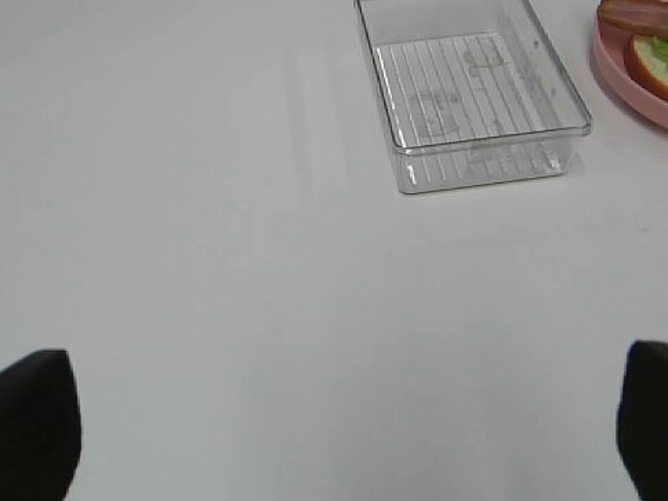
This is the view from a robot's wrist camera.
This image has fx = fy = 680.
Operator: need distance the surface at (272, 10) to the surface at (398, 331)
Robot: ~351 millimeters
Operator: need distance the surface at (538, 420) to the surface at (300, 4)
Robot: ~426 millimeters
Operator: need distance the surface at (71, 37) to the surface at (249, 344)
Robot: ~360 millimeters
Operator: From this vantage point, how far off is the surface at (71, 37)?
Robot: ~600 millimeters
